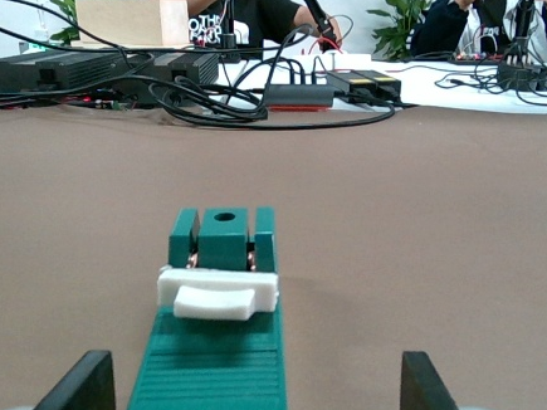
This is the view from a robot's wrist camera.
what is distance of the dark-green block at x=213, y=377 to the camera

Approx. 142 millimetres.

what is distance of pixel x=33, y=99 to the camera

Approx. 629 millimetres.

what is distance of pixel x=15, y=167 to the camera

Approx. 419 millimetres.

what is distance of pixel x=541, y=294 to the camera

Approx. 230 millimetres.

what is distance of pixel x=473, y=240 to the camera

Approx. 284 millimetres.

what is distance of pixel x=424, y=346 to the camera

Approx. 197 millimetres.

